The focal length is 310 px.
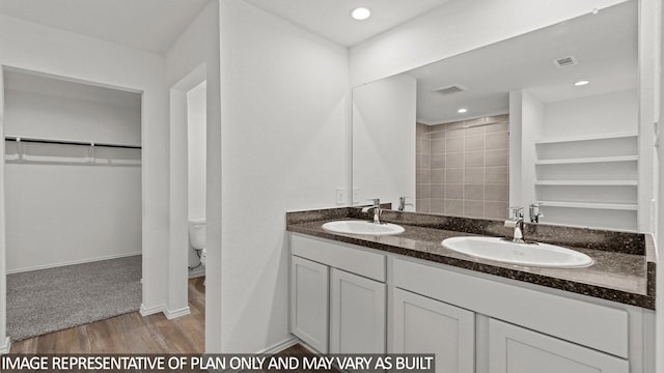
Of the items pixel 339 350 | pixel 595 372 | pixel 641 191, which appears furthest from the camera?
pixel 339 350

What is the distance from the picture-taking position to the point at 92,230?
4.36 meters

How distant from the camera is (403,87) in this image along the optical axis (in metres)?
2.25

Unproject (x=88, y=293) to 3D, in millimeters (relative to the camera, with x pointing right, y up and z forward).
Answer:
(-2473, -1092, 3127)

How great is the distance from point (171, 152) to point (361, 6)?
75.9 inches

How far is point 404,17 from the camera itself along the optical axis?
2.11 m

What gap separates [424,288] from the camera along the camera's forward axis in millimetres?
1421

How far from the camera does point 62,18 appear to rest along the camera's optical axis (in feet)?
7.00

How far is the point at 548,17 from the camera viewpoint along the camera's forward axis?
156 cm

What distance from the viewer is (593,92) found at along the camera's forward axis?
1460 millimetres

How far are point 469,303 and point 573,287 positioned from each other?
37 centimetres

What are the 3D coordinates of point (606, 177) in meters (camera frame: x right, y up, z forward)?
(1.26, 0.04, 1.42)

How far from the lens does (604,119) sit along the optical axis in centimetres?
142

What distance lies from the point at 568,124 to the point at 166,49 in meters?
2.98

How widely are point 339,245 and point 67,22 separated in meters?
2.48

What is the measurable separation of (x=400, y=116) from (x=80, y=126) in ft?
14.5

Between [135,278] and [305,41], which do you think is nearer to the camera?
[305,41]

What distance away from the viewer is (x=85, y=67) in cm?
241

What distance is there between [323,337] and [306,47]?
202 cm

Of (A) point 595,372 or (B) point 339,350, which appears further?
(B) point 339,350

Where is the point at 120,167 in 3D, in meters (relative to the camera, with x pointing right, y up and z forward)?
(-3.14, 0.29, 4.57)

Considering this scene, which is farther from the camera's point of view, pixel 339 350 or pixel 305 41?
pixel 305 41

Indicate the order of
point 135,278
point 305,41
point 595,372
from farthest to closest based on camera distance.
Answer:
point 135,278 > point 305,41 > point 595,372
